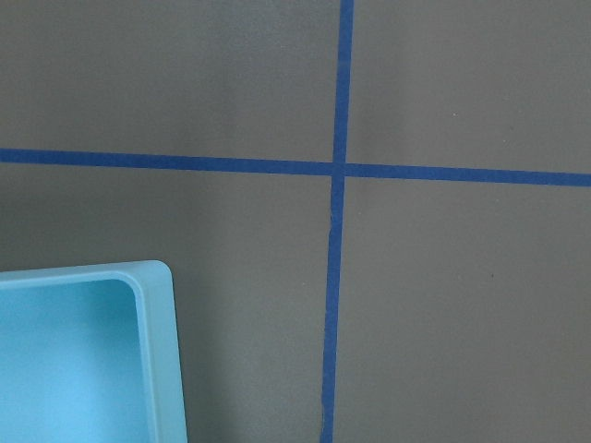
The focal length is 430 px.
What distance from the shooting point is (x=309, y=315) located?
0.331m

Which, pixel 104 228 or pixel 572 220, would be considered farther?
pixel 572 220

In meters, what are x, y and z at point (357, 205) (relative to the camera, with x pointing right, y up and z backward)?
(0.048, 0.011, -0.329)

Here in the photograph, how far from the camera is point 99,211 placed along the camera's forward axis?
317mm

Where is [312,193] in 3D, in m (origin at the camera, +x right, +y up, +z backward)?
(0.013, 0.020, -0.326)

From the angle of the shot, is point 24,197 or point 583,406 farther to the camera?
point 583,406

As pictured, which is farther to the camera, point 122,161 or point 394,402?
point 394,402

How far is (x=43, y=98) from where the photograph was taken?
310 mm

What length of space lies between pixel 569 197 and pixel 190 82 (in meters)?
0.309

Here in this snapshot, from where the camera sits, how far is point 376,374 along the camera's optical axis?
337 mm

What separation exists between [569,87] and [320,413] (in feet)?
1.061

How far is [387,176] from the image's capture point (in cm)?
32.9

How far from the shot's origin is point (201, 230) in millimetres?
322

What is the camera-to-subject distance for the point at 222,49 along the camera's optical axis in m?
0.316

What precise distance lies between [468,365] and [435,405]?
1.64 inches

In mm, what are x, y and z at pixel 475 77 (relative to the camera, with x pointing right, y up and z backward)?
(139, 110, -329)

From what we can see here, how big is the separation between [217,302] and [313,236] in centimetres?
8.9

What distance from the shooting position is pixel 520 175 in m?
0.335

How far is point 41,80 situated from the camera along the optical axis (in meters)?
0.309

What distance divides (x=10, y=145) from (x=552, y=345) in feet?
1.466

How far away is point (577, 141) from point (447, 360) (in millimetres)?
202
